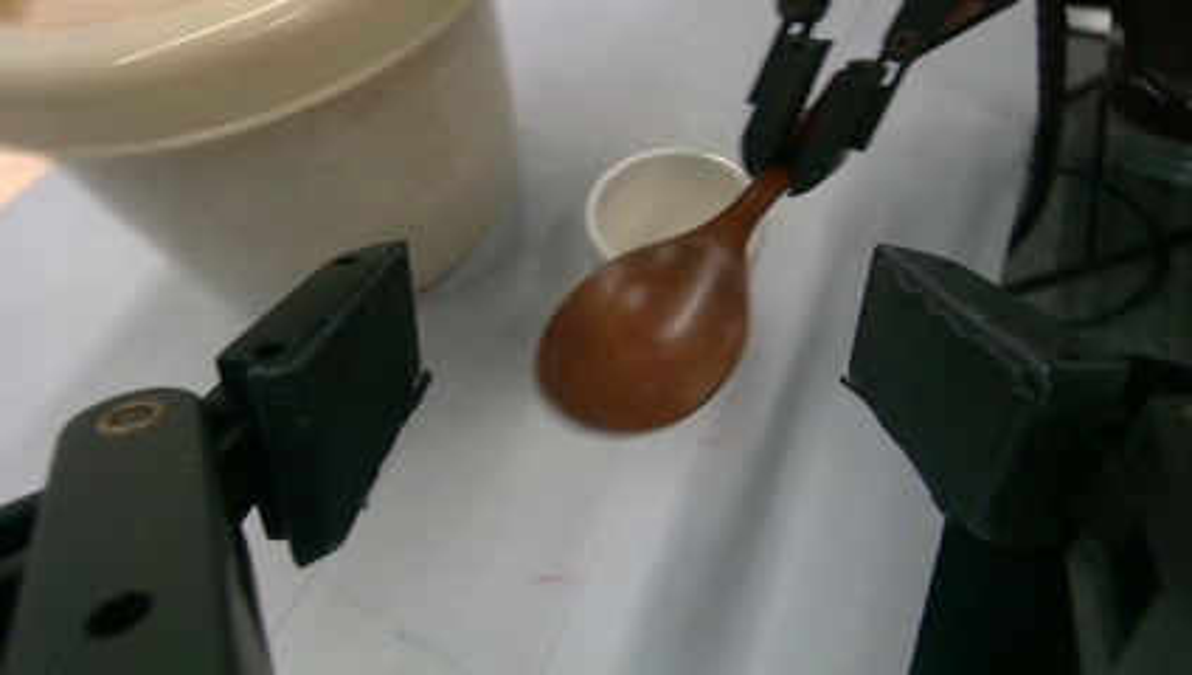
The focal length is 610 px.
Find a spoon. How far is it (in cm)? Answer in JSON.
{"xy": [648, 330], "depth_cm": 14.3}
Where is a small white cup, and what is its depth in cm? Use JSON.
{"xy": [673, 187], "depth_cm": 23.9}
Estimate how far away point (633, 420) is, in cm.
14.6
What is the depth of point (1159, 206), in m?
1.010
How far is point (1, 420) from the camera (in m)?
0.274
